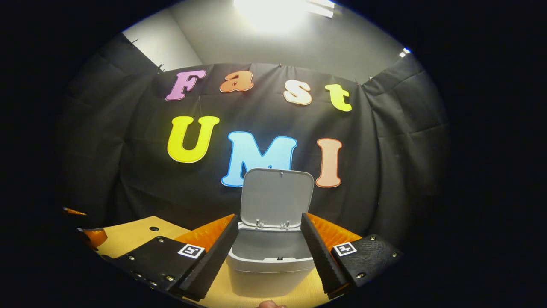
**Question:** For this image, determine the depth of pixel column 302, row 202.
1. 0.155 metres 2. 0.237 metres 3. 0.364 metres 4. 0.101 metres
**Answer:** 3

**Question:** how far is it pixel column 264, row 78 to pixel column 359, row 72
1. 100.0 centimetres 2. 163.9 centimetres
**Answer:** 1

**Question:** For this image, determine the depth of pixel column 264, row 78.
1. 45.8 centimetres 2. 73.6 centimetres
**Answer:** 2

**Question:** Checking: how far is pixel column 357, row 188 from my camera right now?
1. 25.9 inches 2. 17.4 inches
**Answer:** 1

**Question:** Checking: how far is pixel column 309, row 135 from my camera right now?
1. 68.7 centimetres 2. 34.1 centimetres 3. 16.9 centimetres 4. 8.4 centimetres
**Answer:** 1

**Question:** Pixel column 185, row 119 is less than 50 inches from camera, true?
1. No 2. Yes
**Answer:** 2

